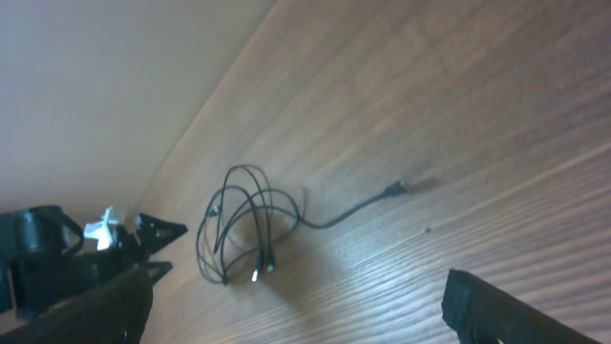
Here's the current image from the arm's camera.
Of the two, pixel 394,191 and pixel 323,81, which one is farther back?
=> pixel 323,81
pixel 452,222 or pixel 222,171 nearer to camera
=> pixel 452,222
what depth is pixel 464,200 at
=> about 27.5 cm
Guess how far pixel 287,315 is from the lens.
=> about 41.5 cm
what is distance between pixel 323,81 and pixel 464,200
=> about 25.7 cm
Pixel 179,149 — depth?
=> about 82.4 cm
